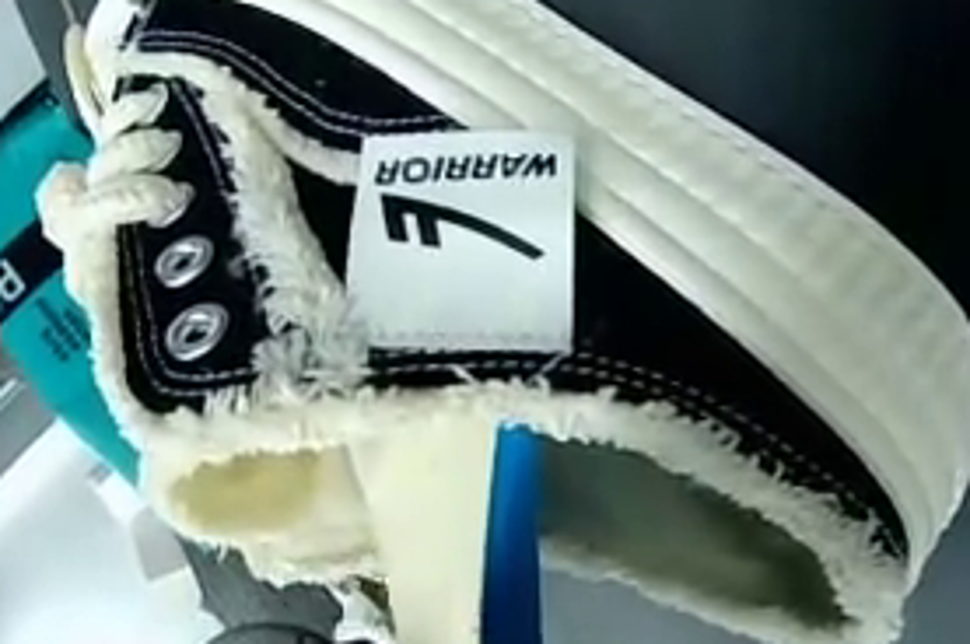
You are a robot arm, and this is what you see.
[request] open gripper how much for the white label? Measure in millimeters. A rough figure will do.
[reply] Just about 32mm.
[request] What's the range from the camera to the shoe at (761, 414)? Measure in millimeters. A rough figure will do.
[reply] That's 94mm.
